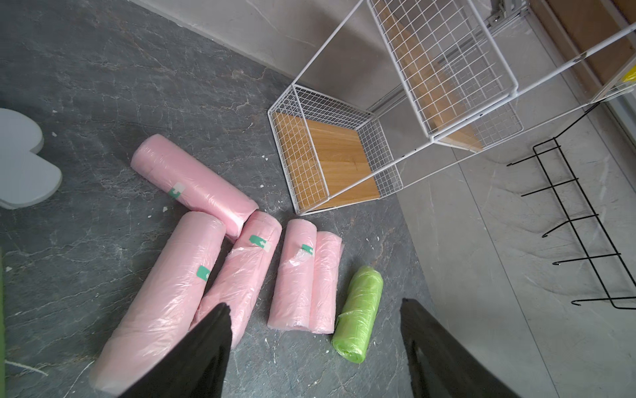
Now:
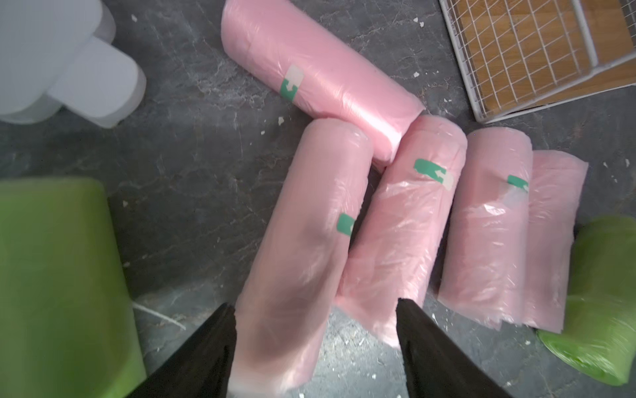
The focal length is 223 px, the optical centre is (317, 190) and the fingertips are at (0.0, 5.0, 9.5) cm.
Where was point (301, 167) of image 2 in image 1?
[176, 239]
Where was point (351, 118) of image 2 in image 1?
[213, 211]
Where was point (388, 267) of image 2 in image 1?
[227, 297]
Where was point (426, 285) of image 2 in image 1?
[251, 307]
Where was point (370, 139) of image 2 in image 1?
[223, 223]
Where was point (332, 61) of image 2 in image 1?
[204, 181]
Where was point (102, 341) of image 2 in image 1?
out of view
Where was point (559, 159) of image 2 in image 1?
[329, 236]
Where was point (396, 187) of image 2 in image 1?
[237, 250]
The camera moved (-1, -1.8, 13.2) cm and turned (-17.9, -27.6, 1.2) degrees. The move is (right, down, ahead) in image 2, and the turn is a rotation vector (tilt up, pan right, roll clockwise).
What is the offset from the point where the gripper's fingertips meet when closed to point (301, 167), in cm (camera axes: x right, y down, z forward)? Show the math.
In image 1: (176, 239)
Lens distortion: small
Corrected for the turn = (176, 239) rotated by (17.9, 27.6, -1.2) degrees = (301, 167)
Parallax in x = 301 - 301 = 0 px, too small to triangulate
Depth by eye ≈ 12.9 cm
Right of the camera = (x - centre x) · depth / focal length = (301 - 317) · 12.9 / 223 = -0.9 cm
Down from the camera = (y - centre y) · depth / focal length = (167 - 190) · 12.9 / 223 = -1.3 cm
Offset = (right, down, depth) - fingertips = (-0.9, -1.3, 12.9) - (0.0, 5.0, 9.5) = (-0.9, -6.3, 3.4) cm
Would the fingertips close on that exact spot? no
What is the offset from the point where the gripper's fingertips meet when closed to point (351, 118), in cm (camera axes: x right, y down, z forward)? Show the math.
In image 1: (213, 211)
Lens distortion: small
Corrected for the turn = (213, 211) rotated by (17.9, 27.6, -1.2) degrees = (327, 141)
Parallax in x = 327 - 351 = -24 px
Pixels from centre = 327 - 317 = 10 px
Depth = (focal length · move right - pixels from centre · move ahead) / parallax = (223 · (-1) - 10 · 13.2) / (-24) = (-223 - 132) / (-24) = -355 / (-24) = 14.8 cm
Right of the camera ≈ 2.3 cm
Down from the camera ≈ -4.5 cm
Offset = (right, down, depth) - fingertips = (2.3, -4.5, 14.8) - (0.0, 5.0, 9.5) = (2.3, -9.5, 5.3) cm
Would the fingertips close on that exact spot? no
